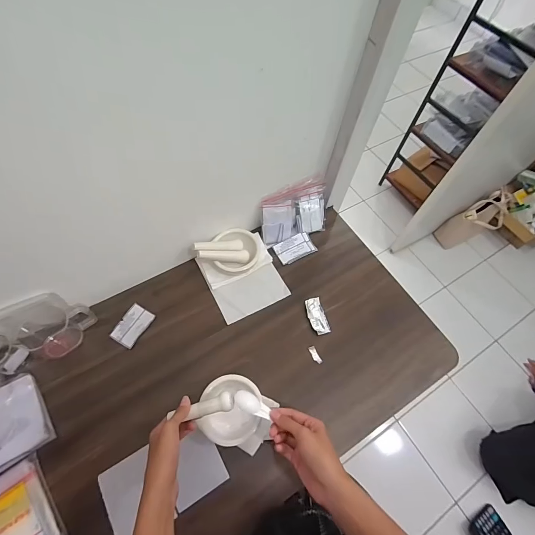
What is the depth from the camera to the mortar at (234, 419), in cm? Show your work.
Opposite edges: (229, 374), (229, 447)
Actual size across the line of sight: about 11.8 cm
Size in pixels = 447 - 374 = 73 px
Focal length: about 320 px
Depth = focal length * actual size / size in pixels = 320 * 11.8 / 73 = 51.7 cm
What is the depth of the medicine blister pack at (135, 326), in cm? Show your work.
Opposite edges: (145, 309), (119, 343)
Actual size across the line of sight: about 8.2 cm
Size in pixels = sqrt((145 - 119)^2 + (343 - 309)^2) = 43 px
Depth = focal length * actual size / size in pixels = 320 * 8.2 / 43 = 61.0 cm
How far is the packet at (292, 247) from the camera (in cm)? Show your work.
Opposite edges: (277, 257), (311, 240)
Actual size across the line of sight: about 8.2 cm
Size in pixels = sqrt((311 - 277)^2 + (257 - 240)^2) = 38 px
Depth = focal length * actual size / size in pixels = 320 * 8.2 / 38 = 69.1 cm
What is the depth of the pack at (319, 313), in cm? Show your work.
Opposite edges: (309, 298), (323, 335)
Actual size across the line of sight: about 7.6 cm
Size in pixels = sqrt((323 - 309)^2 + (335 - 298)^2) = 40 px
Depth = focal length * actual size / size in pixels = 320 * 7.6 / 40 = 60.8 cm
